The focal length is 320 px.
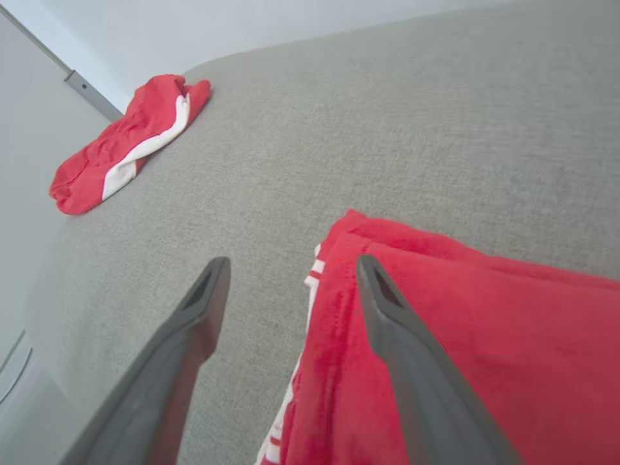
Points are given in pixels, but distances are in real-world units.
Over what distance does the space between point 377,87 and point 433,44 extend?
0.062 meters

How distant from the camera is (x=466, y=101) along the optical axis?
0.221 meters

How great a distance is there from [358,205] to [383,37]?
20.7 centimetres

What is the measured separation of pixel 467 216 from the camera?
0.176 metres

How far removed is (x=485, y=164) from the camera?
18.8 centimetres

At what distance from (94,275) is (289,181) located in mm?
248

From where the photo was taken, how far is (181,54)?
0.756 meters

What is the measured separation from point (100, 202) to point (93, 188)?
2.0 cm

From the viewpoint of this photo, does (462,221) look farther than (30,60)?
No

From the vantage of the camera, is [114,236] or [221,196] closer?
[221,196]

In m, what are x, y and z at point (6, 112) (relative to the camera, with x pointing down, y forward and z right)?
(-0.316, 0.802, -0.794)

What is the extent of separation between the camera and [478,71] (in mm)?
233

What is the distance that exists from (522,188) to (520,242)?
1.30 inches

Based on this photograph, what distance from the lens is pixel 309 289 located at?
7.74 inches

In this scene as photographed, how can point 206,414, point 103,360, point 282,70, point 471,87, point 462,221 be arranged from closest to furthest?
point 462,221 < point 206,414 < point 471,87 < point 103,360 < point 282,70

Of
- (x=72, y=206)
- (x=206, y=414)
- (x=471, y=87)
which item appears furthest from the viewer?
(x=72, y=206)

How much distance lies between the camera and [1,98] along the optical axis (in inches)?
31.08

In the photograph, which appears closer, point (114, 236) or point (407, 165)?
point (407, 165)

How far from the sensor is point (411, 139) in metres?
0.221

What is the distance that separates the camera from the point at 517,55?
0.228 metres

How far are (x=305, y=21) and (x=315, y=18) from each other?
21mm

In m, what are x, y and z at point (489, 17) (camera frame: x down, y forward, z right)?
(-0.179, 0.271, 0.150)

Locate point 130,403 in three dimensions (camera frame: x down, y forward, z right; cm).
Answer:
(3.3, 5.8, -3.5)
